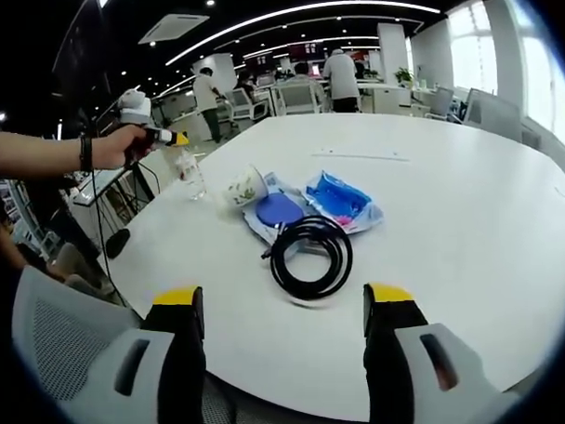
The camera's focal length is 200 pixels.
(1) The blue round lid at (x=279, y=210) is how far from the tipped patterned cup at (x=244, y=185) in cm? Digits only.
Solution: 8.1
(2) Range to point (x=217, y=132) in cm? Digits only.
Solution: 354.1
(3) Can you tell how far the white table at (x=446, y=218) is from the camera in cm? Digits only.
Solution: 27.5
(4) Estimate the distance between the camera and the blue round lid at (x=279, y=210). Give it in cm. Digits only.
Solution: 37.0
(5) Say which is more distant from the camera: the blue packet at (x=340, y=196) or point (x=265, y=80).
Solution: point (x=265, y=80)
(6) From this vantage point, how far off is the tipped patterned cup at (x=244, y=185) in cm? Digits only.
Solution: 36.9
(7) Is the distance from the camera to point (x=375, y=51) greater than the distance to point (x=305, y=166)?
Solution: yes
